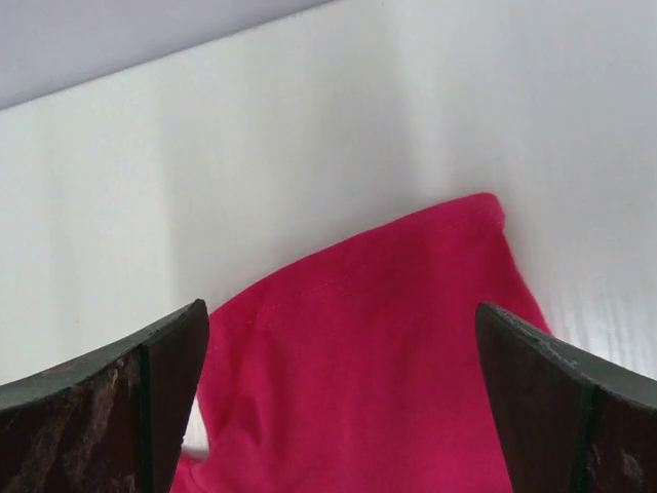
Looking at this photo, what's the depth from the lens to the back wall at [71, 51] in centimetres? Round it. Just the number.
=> 22
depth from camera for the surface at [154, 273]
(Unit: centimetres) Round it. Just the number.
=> 22
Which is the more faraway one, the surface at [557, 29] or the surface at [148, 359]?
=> surface at [557, 29]
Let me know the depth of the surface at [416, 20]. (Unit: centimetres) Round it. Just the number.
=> 18
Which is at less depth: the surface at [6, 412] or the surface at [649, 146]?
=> surface at [6, 412]
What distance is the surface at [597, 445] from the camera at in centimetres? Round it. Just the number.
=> 7
